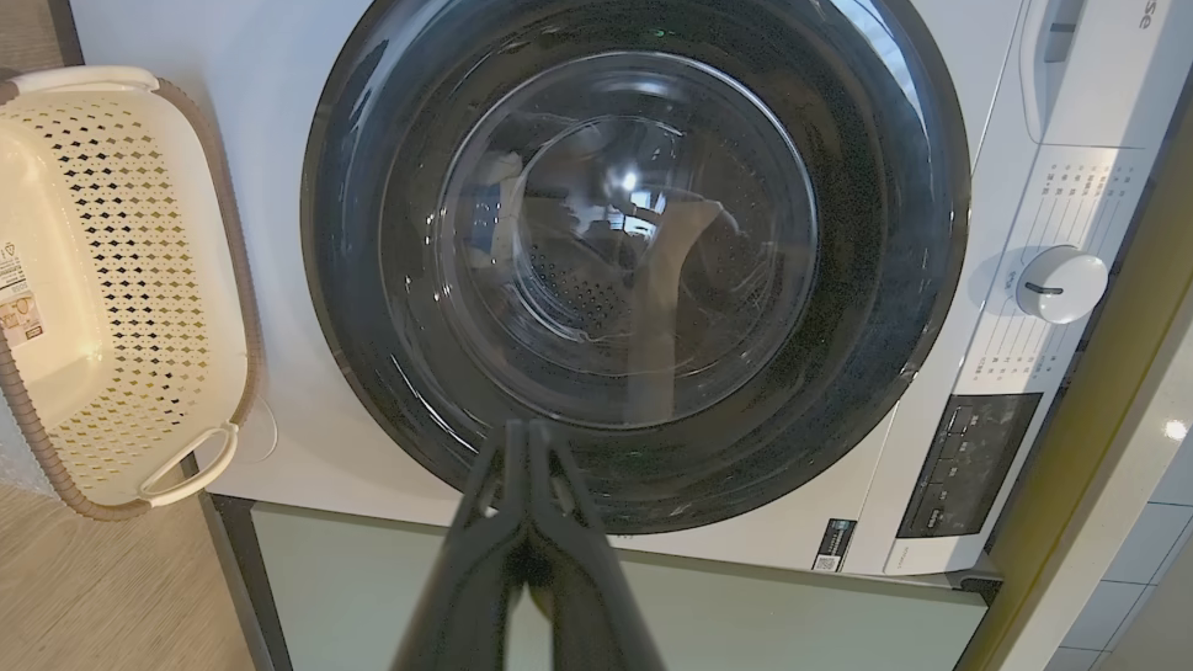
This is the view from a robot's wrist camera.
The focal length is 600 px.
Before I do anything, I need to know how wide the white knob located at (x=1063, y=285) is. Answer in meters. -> approx. 0.056 meters
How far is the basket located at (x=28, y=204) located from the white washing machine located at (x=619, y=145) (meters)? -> approx. 0.469 meters
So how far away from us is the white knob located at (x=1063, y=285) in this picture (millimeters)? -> approx. 404 millimeters
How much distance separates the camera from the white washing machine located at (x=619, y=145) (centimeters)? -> approx. 44.7 centimeters
